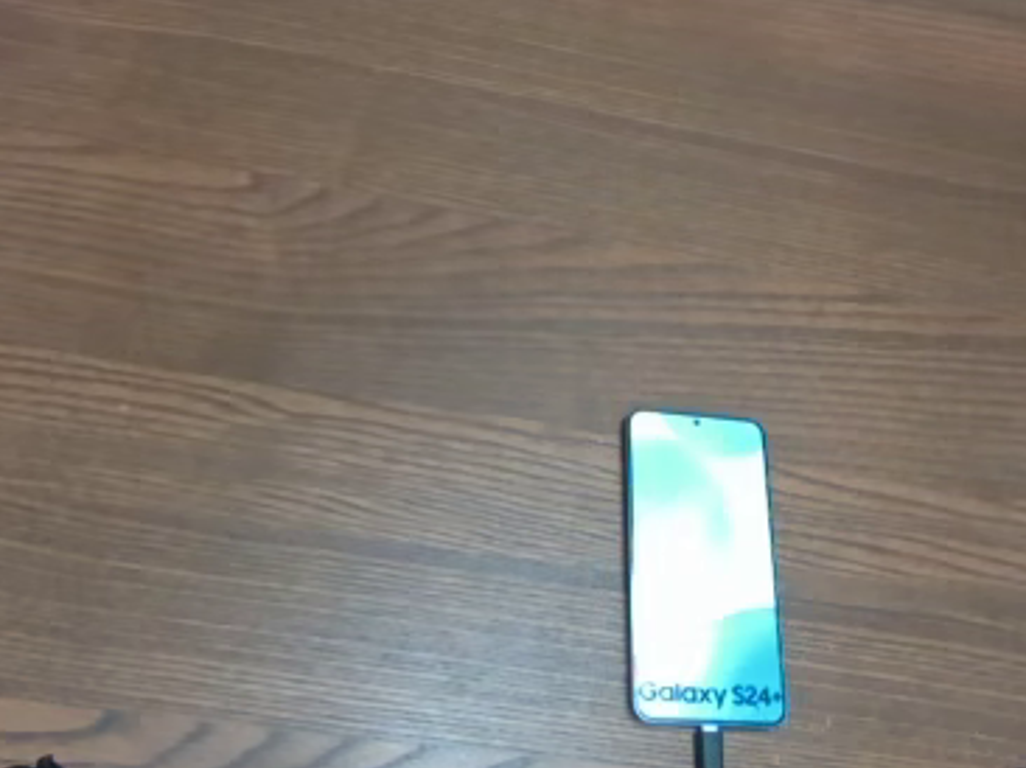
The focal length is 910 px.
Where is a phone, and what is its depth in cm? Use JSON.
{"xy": [707, 654], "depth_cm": 43.6}
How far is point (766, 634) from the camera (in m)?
0.444
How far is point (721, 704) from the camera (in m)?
0.427
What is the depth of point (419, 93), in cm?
52.2
